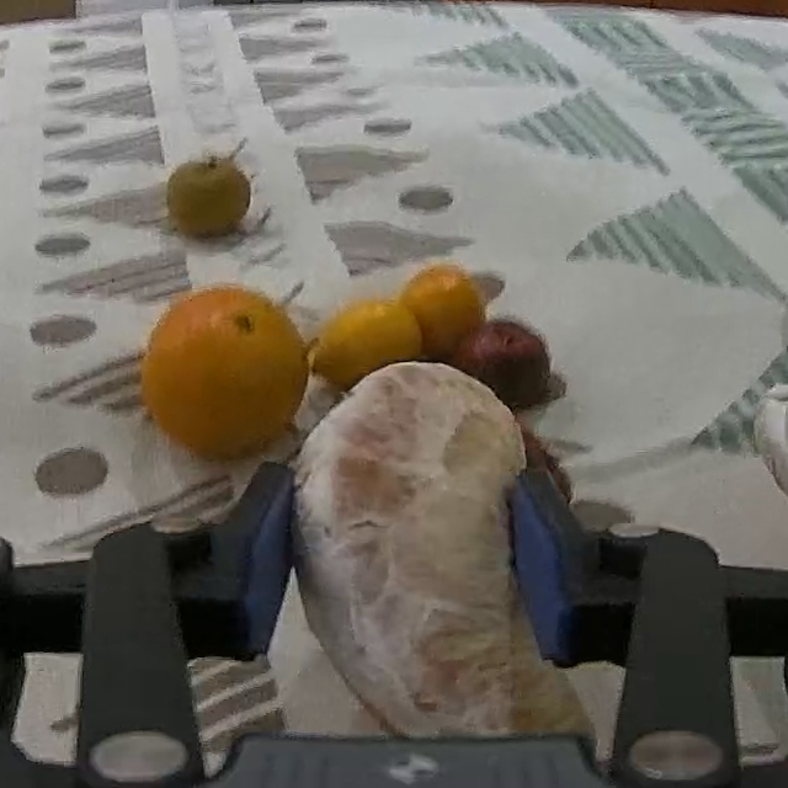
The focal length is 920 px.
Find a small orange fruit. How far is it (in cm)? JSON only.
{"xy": [223, 374], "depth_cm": 20.6}
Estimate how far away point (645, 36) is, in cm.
48.6
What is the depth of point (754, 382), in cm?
25.3
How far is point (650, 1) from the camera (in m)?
0.80
